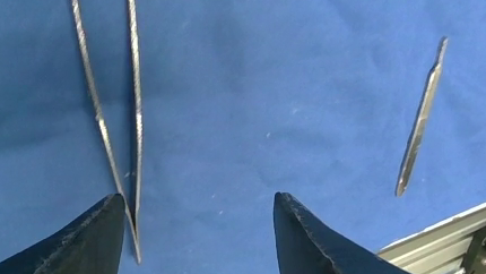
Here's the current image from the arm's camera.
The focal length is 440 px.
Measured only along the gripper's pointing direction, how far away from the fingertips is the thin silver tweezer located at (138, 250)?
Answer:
2 cm.
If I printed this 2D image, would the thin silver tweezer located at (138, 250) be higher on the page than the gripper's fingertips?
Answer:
No.
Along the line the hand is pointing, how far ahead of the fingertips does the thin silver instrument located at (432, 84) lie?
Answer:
12 cm.
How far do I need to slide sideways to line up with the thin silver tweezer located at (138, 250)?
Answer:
3 cm to the left.
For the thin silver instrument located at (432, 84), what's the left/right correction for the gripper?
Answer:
14 cm to the right.
